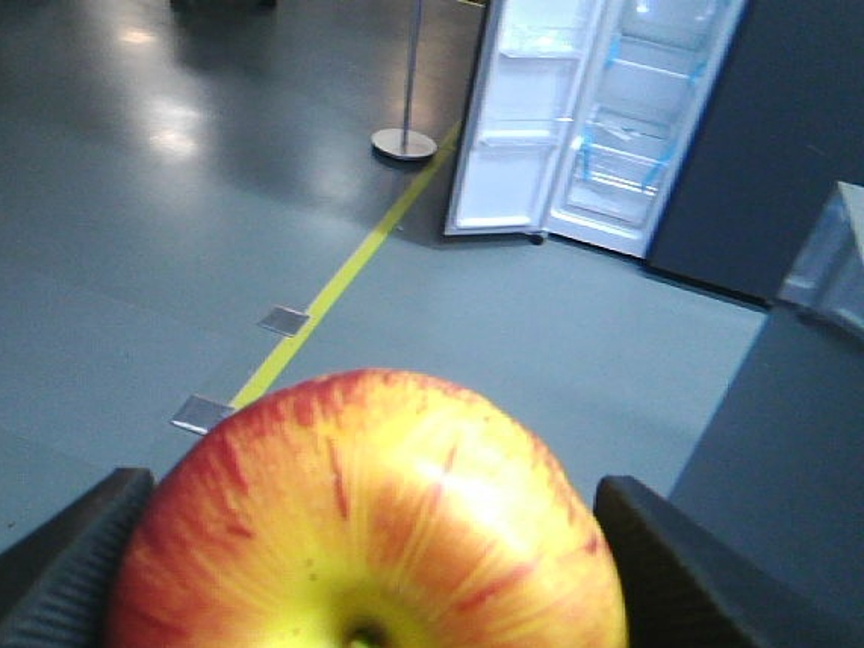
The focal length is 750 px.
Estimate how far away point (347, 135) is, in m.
3.260
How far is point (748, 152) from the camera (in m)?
2.270
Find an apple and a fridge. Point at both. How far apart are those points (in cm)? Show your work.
Apple: at (371, 553), depth ≈ 9.2 cm
Fridge: at (589, 90), depth ≈ 238.6 cm
Gap in the image plane ≈ 105.8 cm
Depth gap = 238.6 - 9.2 = 229.4 cm
Total distance = √(gap in the image plane² + depth gap²) = √(105.8² + 229.4²) = 252.6 cm
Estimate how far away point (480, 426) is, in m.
0.101
